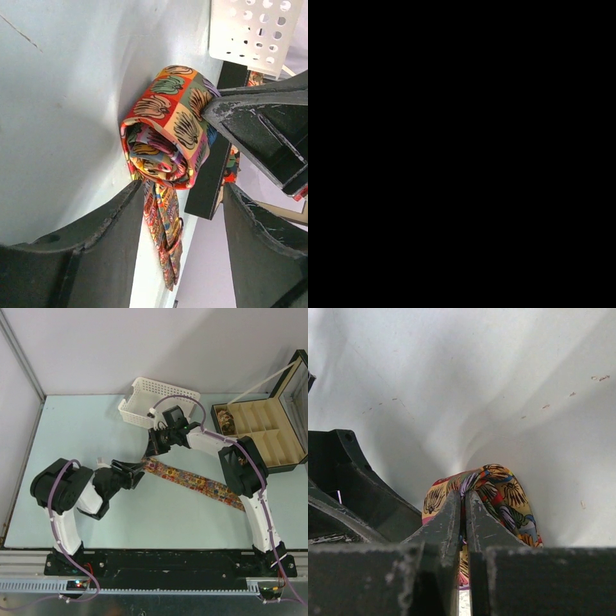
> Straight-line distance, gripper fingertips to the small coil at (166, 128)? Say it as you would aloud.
four centimetres
